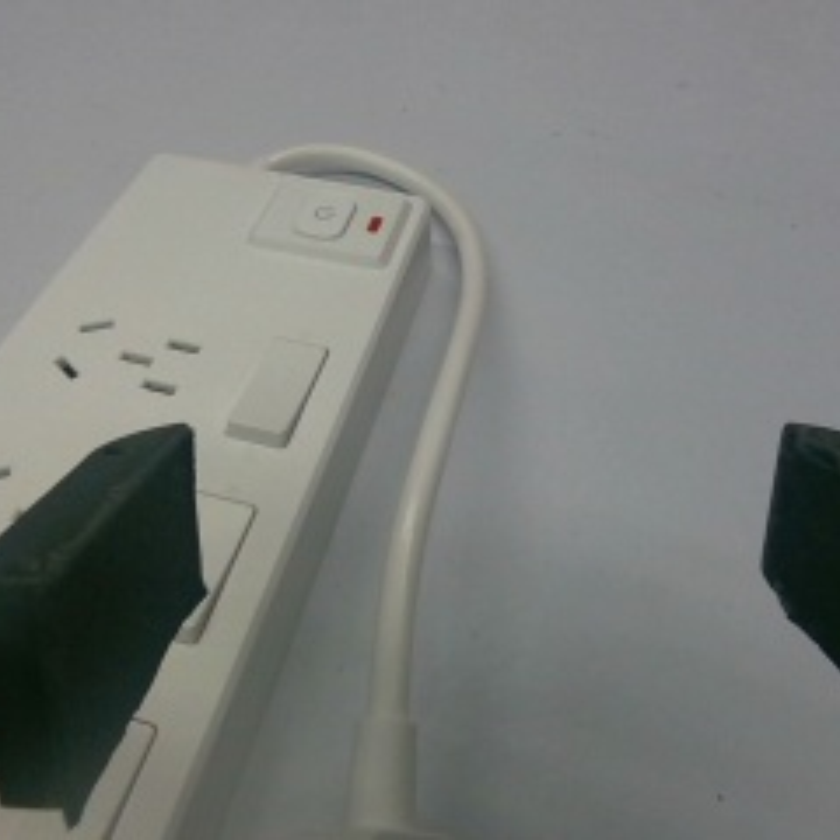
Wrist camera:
Operator: Along its longest axis, how long is the square power button at (327, 218)? I need it in m. No need to be exact. Leave out the unit.
Robot: 0.04
